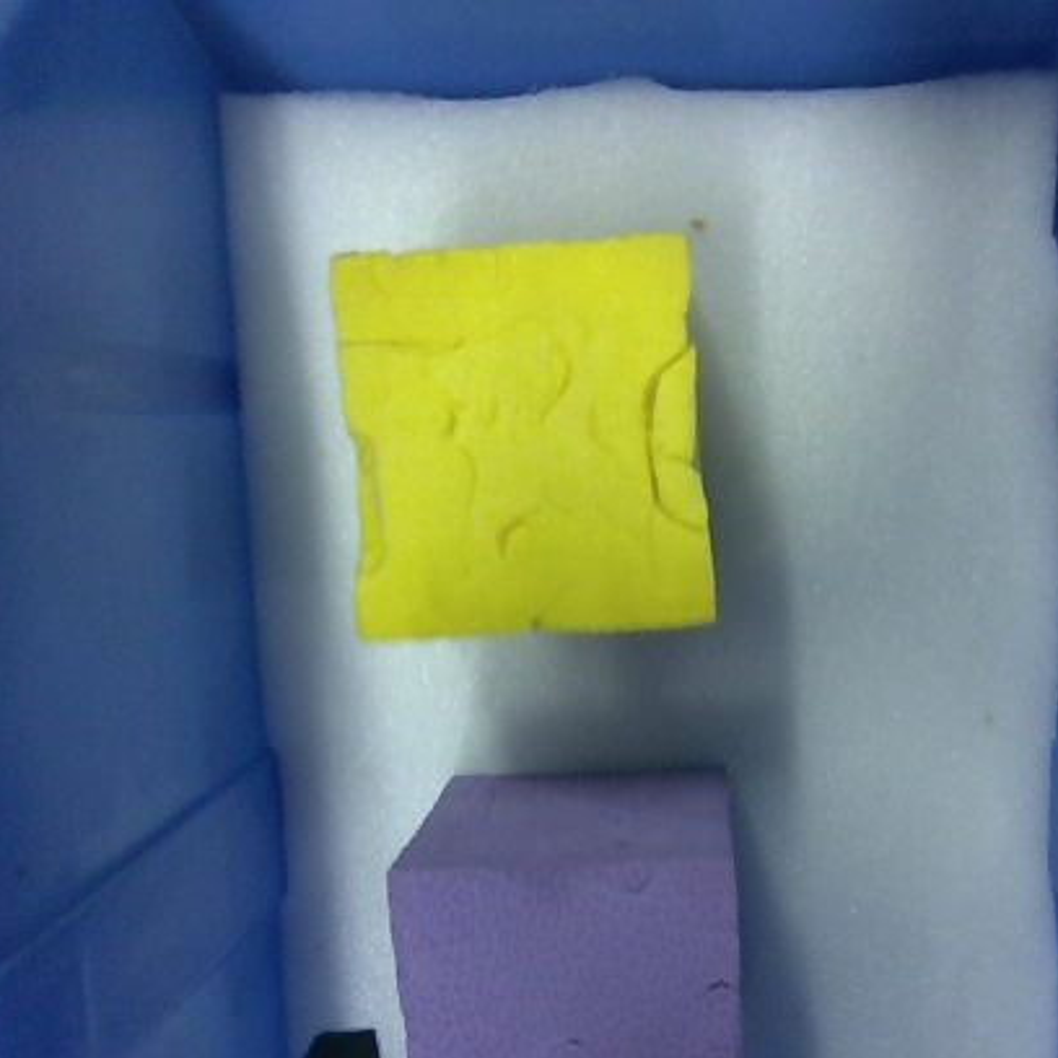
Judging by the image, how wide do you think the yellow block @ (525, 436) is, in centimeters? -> Around 5.5 cm.
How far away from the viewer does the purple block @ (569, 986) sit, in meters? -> Around 0.204 m.
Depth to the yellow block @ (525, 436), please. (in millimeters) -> Around 192 mm.
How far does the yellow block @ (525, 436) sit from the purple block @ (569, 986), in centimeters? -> Around 9.3 cm.
